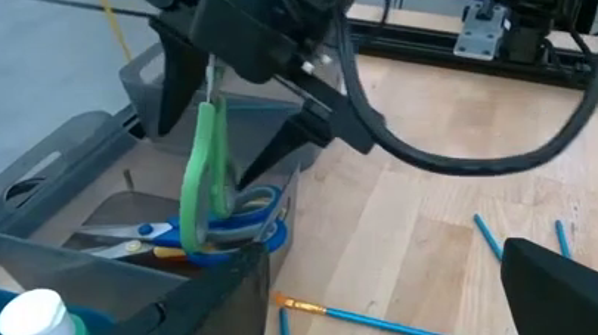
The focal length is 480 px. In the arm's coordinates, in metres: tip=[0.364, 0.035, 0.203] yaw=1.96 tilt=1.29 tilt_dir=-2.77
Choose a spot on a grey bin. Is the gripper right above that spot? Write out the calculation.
Grey bin: at (42, 217)
Spot straight below the gripper: below the image
Gap right in the image ~ -0.253 m
Gap up in the image ~ 0.223 m
Image right, in the arm's axes = (cos(yaw), sin(yaw)) = (cos(1.96), sin(1.96)) = (-0.379, 0.925)
Image up, in the arm's axes = (-sin(yaw), cos(yaw)) = (-0.925, -0.379)
Move = gap right * image right + gap up * image up = -0.253 * (-0.379, 0.925) + 0.223 * (-0.925, -0.379) = (-0.110, -0.319) m
Target = tip + move = (0.364, 0.035) + (-0.110, -0.319) = (0.254, -0.284) m
Distance to move = sqrt((-0.110)**2 + (-0.319)**2) = 0.337 m
Lined up (within 0.02 m)? 0.337 >= 0.02, so no
